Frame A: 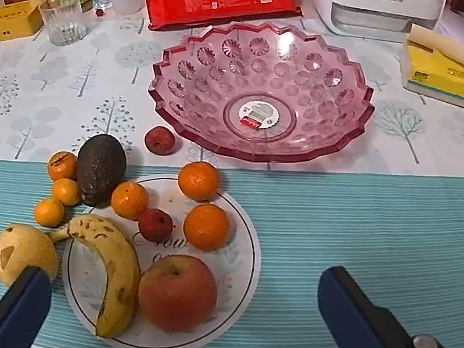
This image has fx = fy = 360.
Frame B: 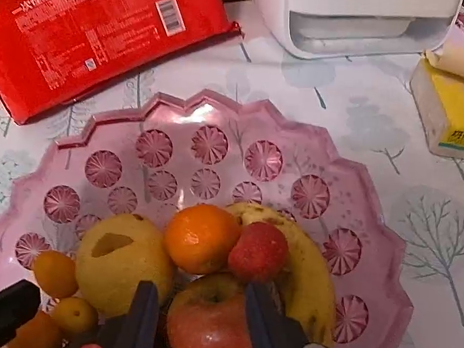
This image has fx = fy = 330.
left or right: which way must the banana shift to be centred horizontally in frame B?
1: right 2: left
2

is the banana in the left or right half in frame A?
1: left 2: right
1

